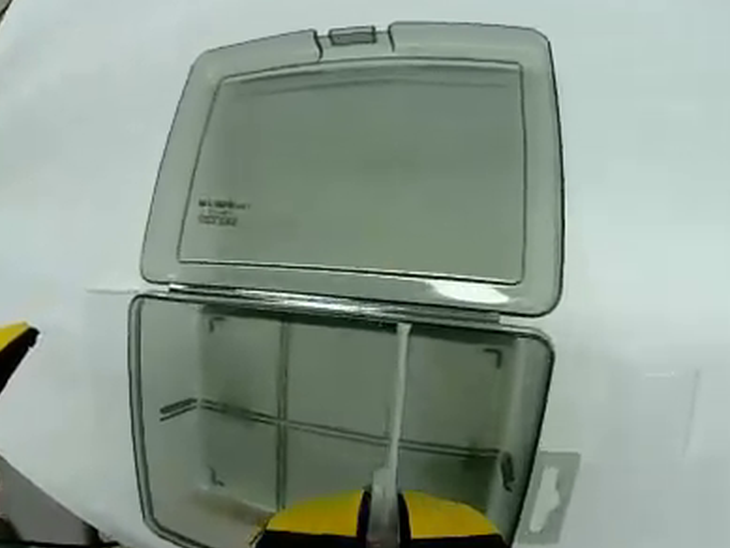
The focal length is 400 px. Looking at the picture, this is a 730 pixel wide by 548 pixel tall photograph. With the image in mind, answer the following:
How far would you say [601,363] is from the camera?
0.477 feet

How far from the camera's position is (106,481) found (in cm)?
20.8

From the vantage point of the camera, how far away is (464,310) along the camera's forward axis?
0.409 ft

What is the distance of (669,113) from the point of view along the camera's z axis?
0.463ft

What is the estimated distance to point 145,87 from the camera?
21.4 cm

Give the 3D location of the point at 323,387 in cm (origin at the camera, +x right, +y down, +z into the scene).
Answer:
(-1.9, 5.1, 17.3)

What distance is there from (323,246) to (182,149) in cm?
8.4

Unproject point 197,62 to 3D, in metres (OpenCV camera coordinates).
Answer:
(-0.083, -0.109, 0.166)

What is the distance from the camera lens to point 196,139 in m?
0.169

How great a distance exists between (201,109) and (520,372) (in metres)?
0.190

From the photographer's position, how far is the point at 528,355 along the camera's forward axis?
0.504ft

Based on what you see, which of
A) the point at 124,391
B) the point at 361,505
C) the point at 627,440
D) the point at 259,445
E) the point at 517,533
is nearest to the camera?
the point at 361,505

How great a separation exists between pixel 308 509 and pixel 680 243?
183mm

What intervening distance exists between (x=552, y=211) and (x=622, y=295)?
0.060m

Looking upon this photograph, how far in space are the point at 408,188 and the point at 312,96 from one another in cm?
6.5

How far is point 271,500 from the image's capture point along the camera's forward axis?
0.176 m

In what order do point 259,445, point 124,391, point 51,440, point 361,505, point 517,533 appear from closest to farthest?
point 361,505 < point 517,533 < point 259,445 < point 124,391 < point 51,440

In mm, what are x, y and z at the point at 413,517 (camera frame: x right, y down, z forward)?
(12, 60, 84)

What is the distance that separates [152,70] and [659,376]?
339 mm

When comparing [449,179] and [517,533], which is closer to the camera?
[517,533]

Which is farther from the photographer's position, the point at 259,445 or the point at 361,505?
the point at 259,445

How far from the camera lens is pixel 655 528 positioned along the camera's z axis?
128 millimetres

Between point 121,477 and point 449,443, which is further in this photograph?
point 121,477
